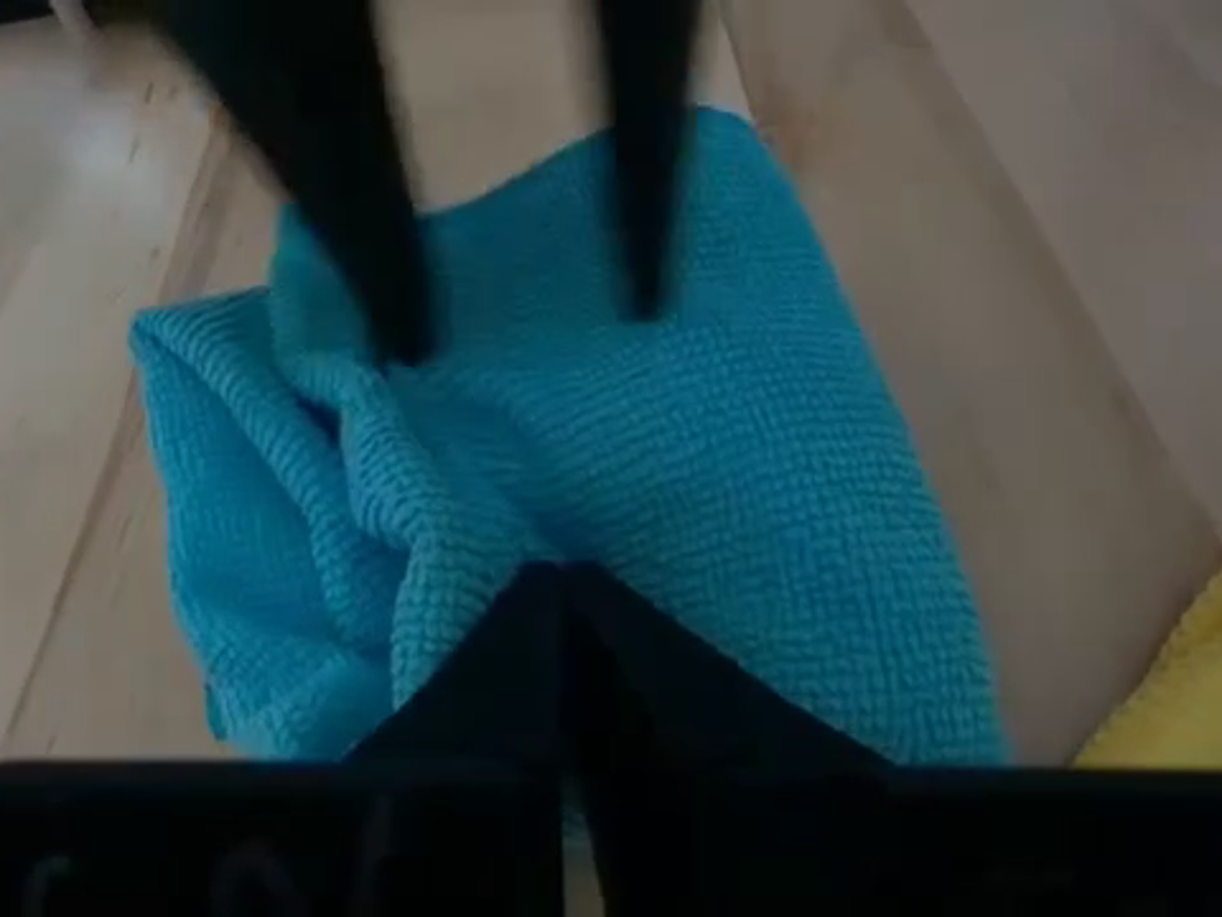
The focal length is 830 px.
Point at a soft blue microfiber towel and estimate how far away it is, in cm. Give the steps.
Position in the image: (678, 447)
Opposite edges: (176, 610), (903, 421)
Apparent size = sqrt((903 - 176)**2 + (610 - 421)**2) = 751 px
True size ~ 10.4 cm
Depth = focal length * true size / apparent size = 830 * 10.4 / 751 = 11.5 cm
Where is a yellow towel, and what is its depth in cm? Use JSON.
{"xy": [1215, 711], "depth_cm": 9.8}
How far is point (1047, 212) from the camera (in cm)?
16.1
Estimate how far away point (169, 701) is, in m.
0.128
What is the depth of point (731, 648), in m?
0.102
